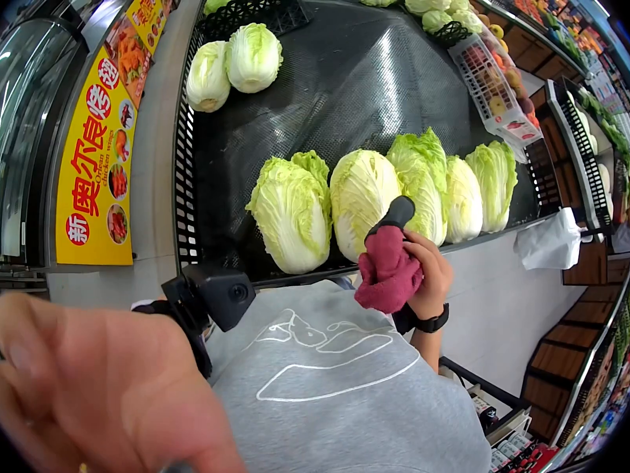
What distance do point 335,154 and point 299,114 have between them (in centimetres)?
13.0

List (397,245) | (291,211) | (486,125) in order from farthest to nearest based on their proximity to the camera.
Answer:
(486,125)
(291,211)
(397,245)

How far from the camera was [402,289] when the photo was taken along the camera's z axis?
240mm

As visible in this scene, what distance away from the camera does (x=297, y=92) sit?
1.700ft

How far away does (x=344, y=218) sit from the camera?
457 mm

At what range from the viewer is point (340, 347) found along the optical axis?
0.25 meters

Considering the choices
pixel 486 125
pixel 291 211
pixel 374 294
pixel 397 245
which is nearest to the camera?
pixel 374 294

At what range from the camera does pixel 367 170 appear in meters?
0.42

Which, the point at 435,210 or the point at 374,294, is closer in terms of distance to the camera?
the point at 374,294

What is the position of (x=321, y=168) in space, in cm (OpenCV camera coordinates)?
(1.5, -14.5, 50.8)

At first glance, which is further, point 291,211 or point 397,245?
point 291,211

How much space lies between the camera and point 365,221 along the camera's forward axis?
0.44 metres

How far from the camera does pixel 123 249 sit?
3.278ft

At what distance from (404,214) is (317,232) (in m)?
0.19

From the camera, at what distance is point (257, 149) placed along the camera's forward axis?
0.54 metres

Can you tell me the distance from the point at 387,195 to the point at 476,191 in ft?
0.88

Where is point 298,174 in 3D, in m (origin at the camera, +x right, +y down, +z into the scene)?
(-0.031, -0.116, 0.446)

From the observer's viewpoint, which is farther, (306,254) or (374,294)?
(306,254)

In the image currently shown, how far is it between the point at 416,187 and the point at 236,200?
40.5cm

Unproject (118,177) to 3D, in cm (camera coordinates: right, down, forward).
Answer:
(-111.9, -31.9, 100.9)

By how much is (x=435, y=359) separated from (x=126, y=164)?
65.92 inches

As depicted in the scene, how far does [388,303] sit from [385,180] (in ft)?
0.83

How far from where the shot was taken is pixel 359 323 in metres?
0.39
